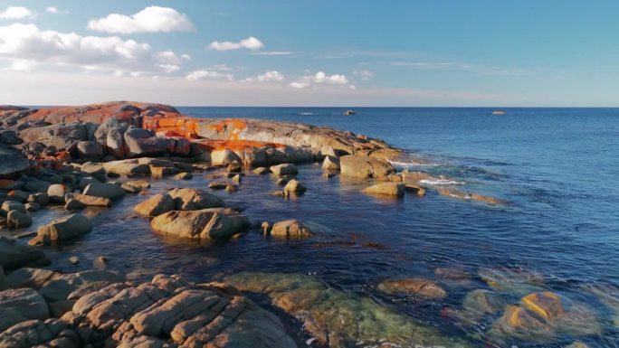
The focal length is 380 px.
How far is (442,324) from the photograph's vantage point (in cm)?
1151

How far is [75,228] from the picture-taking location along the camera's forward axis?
18609mm

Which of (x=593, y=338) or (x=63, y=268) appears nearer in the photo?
(x=593, y=338)

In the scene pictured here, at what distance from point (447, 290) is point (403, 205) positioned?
12.2 meters

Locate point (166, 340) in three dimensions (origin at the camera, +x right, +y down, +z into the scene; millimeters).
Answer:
(-3316, 3874, 8898)

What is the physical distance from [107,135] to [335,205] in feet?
99.4

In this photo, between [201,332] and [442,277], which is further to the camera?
[442,277]

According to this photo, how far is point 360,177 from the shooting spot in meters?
35.6

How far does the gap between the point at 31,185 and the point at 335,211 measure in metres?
21.1

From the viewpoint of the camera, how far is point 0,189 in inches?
994

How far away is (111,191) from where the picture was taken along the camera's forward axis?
2612 centimetres

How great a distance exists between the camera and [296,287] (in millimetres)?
13586

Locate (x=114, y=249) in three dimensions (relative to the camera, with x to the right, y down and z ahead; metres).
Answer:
(-8.84, 3.41, 17.34)

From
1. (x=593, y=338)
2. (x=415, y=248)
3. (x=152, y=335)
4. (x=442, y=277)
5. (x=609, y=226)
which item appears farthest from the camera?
(x=609, y=226)

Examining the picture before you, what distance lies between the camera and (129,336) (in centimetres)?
891

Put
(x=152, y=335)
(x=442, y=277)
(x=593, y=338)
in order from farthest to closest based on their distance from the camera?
1. (x=442, y=277)
2. (x=593, y=338)
3. (x=152, y=335)

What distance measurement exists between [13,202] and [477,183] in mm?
32825

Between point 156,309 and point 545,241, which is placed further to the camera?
point 545,241

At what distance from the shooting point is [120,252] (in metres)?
16.9

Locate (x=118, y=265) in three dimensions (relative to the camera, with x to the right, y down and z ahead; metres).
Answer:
(-7.80, 3.72, 15.59)

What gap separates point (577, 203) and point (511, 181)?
7.82 m

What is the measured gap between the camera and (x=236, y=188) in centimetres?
2994

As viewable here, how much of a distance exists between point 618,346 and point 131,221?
2151 cm
